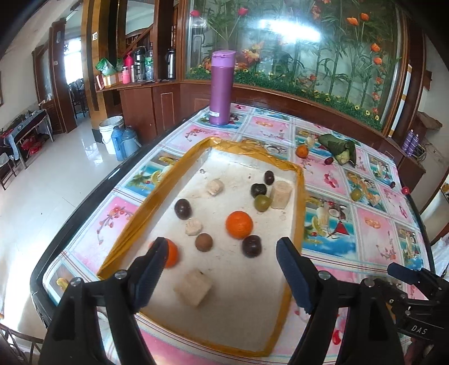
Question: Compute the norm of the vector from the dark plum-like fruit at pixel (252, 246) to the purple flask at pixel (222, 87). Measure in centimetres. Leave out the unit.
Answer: 40.2

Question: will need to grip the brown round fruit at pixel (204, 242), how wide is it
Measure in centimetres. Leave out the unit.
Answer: 2.2

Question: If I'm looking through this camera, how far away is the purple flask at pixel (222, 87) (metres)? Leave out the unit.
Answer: 0.398

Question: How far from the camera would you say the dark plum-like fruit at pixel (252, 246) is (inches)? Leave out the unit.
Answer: 7.6

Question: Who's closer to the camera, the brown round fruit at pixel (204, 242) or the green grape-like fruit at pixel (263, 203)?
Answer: brown round fruit

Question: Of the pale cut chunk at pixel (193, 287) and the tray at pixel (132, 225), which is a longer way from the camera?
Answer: tray

